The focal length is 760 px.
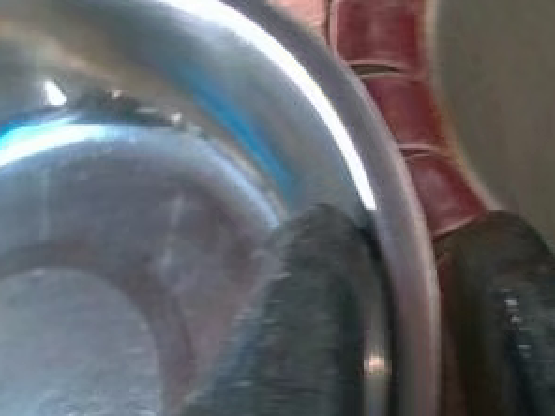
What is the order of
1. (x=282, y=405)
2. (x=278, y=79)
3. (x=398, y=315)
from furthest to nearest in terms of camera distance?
1. (x=278, y=79)
2. (x=398, y=315)
3. (x=282, y=405)

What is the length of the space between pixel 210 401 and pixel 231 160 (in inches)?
3.11

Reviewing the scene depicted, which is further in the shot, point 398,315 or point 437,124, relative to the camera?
point 437,124

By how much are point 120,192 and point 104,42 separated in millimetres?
29

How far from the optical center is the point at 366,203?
0.095 meters

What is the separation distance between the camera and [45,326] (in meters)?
0.147

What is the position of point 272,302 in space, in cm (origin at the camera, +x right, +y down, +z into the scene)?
(0.0, 0.9, 7.4)

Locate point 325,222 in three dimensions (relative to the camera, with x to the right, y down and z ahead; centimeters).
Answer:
(0.6, 0.2, 9.2)

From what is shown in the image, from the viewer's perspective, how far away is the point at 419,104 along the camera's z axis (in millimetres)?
134

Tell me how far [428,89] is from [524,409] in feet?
0.283

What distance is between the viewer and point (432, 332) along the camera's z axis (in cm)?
8.3

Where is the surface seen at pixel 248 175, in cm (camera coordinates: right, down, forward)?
(-0.5, -0.6, 13.6)

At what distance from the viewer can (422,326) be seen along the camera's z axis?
8.3cm

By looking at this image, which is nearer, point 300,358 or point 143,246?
point 300,358

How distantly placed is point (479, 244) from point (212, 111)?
2.61 inches

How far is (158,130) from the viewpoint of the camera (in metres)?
0.150

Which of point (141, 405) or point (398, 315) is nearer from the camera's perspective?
point (398, 315)

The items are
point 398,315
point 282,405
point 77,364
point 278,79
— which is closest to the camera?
point 282,405

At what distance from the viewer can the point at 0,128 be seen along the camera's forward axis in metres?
0.163

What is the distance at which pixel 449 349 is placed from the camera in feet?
0.284

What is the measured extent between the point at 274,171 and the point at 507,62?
0.089 metres

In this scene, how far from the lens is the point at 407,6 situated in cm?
14.5

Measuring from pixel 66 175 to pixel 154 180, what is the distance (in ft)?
0.071
